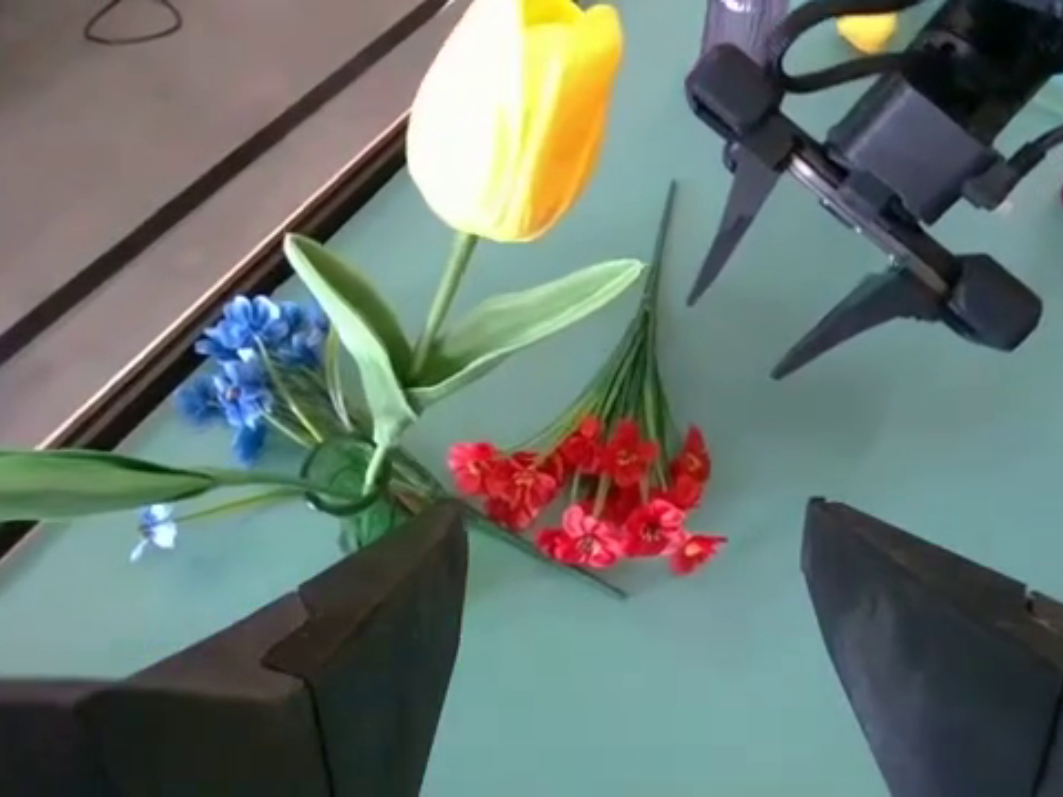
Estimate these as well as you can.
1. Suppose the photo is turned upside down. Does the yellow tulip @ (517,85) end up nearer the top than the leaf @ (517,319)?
No
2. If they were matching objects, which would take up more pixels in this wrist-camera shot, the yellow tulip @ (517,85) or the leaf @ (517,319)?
The yellow tulip
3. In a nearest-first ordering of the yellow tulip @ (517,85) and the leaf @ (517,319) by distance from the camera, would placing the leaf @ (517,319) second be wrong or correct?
Correct
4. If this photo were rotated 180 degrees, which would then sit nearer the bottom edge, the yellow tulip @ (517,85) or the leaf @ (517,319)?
The yellow tulip
